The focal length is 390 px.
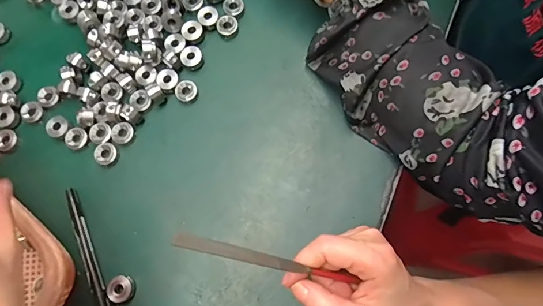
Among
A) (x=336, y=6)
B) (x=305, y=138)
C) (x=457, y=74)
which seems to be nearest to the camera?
(x=457, y=74)

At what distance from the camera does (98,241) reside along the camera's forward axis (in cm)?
33.0

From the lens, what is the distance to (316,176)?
1.095 feet

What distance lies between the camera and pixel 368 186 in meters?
0.327

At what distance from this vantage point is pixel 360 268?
0.815ft

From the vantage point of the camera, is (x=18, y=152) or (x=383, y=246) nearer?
(x=383, y=246)

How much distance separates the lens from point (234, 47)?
0.370 m

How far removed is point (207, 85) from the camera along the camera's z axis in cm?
36.0

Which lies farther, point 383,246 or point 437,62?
point 437,62

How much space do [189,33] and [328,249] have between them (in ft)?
0.773

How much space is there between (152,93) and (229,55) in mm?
80

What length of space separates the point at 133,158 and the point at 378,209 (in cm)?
21.6

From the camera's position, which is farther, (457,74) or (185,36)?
(185,36)

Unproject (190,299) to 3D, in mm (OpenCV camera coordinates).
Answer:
(-65, 117, 316)

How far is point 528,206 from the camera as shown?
25.3cm

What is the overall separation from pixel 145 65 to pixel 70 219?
5.83 inches

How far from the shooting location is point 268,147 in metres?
0.342

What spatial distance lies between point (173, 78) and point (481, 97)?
24.8cm

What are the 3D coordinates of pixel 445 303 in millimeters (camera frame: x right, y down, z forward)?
(125, 108, 282)

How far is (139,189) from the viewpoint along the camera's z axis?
1.121ft

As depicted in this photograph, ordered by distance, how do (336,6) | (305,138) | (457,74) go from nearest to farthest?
(457,74) → (336,6) → (305,138)

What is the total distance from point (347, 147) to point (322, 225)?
6.9cm

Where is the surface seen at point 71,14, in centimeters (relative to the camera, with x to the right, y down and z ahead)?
(-19.3, -13.4, 37.9)
